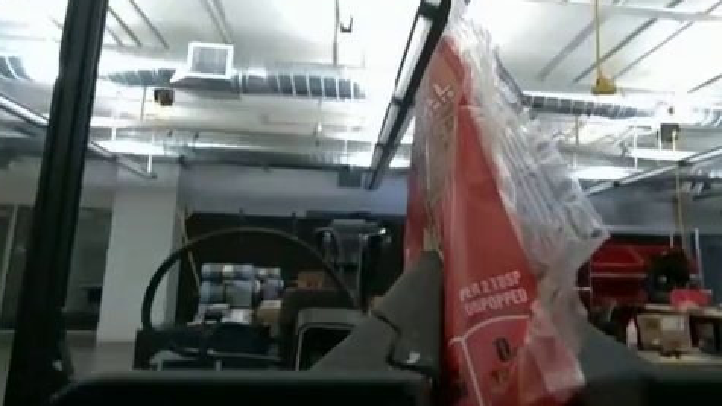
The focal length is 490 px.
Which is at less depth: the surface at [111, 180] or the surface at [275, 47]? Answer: surface at [275, 47]
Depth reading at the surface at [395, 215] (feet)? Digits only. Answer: 15.8
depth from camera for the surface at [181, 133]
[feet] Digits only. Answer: 16.6
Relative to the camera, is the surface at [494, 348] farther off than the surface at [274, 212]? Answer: no
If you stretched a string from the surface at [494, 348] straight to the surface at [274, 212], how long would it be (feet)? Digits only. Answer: 16.2
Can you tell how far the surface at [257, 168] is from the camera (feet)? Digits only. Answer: 16.6
